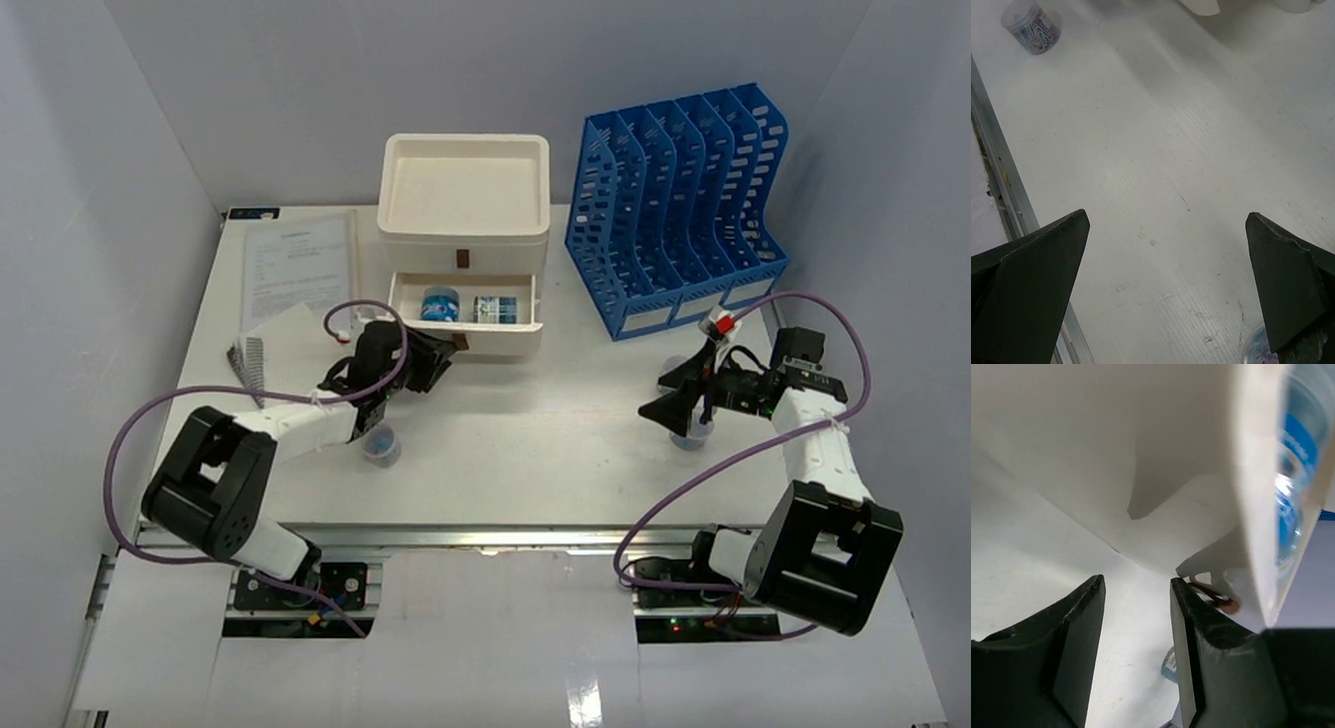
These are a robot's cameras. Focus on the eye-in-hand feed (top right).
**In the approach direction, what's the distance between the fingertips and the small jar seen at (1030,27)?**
~354 millimetres

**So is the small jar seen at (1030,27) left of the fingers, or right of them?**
Left

